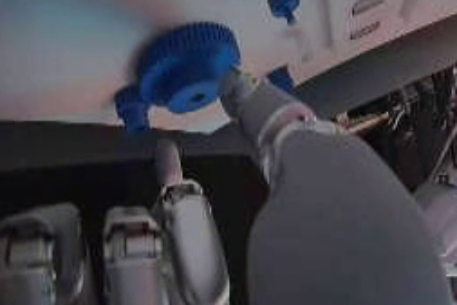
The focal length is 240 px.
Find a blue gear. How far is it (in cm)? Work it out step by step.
Position in the image: (181, 71)
Edge pixels: (137, 84), (238, 50)
Apparent size = √((238 − 137)² + (84 − 50)²) = 107 px
True size ≈ 5.5 cm
Distance from the camera = focal length × true size / apparent size = 240 × 5.5 / 107 = 12.3 cm
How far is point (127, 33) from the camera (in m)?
0.096
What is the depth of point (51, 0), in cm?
6.1
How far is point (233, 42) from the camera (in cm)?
12.3
